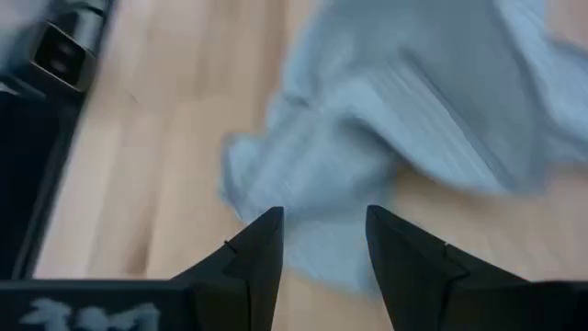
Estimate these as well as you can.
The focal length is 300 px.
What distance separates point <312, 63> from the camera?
About 0.202 metres

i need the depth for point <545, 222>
About 0.149 metres

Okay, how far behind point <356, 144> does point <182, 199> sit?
About 0.029 metres

